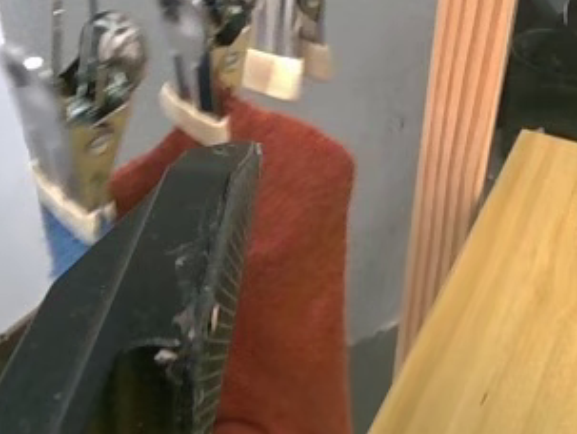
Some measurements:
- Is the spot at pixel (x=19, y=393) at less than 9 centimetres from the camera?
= Yes.
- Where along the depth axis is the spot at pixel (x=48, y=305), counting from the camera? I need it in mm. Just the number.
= 71
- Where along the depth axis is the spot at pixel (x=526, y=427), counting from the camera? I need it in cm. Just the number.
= 36.6
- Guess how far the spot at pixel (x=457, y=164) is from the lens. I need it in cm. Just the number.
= 50.7
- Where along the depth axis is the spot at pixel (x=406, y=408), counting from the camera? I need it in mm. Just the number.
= 384
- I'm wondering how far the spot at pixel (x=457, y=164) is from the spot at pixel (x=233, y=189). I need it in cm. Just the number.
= 44.3
